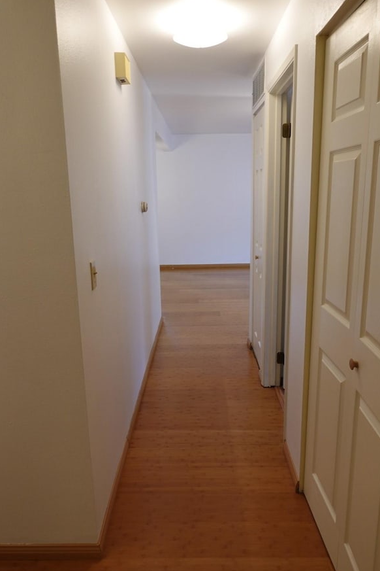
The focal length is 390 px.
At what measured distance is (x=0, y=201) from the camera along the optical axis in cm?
138

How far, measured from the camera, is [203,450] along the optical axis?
2340 mm

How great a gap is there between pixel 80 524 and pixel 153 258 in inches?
101

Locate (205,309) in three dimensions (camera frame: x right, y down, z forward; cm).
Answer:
(21, 31, 510)

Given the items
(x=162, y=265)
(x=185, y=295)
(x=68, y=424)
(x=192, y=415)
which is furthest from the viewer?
(x=162, y=265)

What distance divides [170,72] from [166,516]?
3.01 m

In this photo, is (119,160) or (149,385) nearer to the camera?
(119,160)

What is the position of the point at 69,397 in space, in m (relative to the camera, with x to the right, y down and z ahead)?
(-0.47, 0.44, 1.54)

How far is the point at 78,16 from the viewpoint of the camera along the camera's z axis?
1.48 meters

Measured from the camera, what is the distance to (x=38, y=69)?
128 centimetres

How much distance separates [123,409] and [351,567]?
135cm

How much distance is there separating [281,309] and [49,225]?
2.01m

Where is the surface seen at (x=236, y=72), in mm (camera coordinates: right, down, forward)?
(361, -1668, 3070)

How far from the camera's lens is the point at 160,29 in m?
2.24

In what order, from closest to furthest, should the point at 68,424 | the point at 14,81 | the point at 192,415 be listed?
the point at 14,81 → the point at 68,424 → the point at 192,415

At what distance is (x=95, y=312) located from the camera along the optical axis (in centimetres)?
171

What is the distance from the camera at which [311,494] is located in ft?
6.08

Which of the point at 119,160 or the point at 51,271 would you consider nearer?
the point at 51,271

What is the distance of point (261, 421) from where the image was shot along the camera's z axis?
8.63ft

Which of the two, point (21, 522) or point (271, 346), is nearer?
point (21, 522)

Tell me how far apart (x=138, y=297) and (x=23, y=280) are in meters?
1.56

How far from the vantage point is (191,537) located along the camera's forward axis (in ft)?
5.78

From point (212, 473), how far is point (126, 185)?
1.78 m
